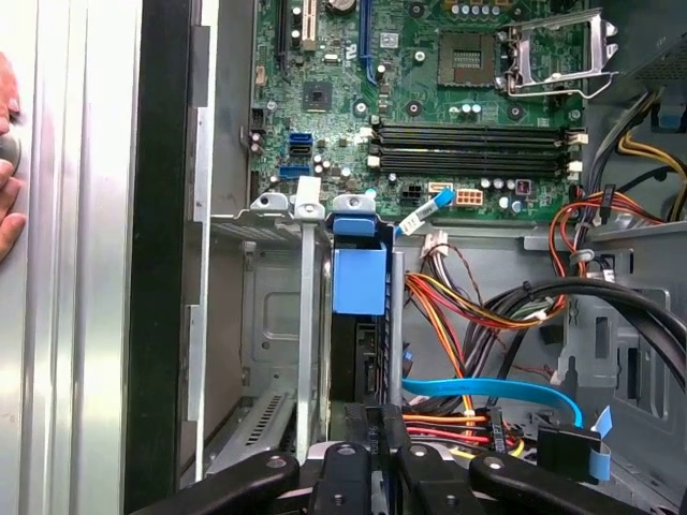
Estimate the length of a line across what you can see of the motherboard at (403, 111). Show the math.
Physical span ≈ 24.4 cm
Edge pixels: (251, 111), (582, 111)
Span in the image = 582 − 251 = 331 px
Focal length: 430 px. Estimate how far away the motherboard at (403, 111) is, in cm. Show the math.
Distance from the camera = focal length × physical span / span in the image = 430 × 24.4 / 331 = 31.7 cm
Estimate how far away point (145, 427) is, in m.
0.156
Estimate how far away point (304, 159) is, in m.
0.314
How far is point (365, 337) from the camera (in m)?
0.177
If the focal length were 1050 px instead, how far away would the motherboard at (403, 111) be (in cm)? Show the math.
Distance from the camera = focal length × physical span / span in the image = 1050 × 24.4 / 331 = 77.4 cm
